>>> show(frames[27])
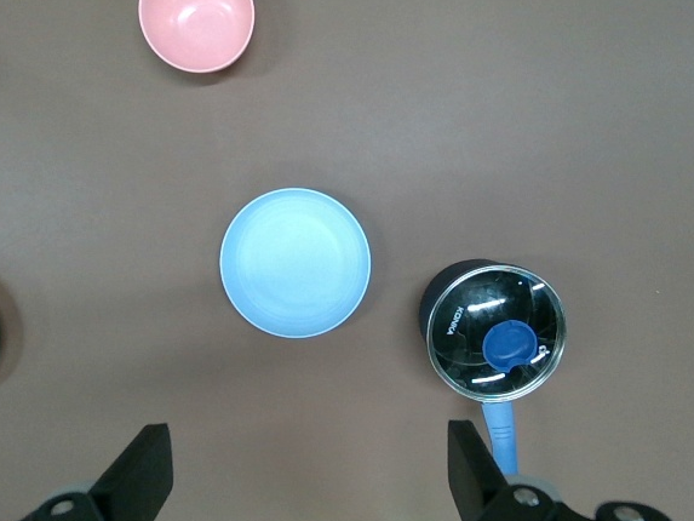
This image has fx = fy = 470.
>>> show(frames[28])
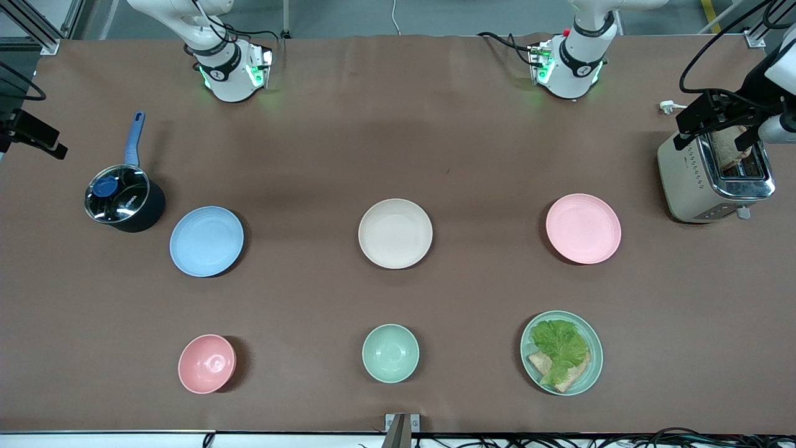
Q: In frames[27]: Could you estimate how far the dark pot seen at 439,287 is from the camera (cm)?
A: 60.2
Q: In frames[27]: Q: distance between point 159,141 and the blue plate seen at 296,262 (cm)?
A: 24.4
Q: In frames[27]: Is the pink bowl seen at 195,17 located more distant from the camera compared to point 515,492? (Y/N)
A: Y
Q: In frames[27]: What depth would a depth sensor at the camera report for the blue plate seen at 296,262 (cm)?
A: 64.6
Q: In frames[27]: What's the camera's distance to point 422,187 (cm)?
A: 63.7
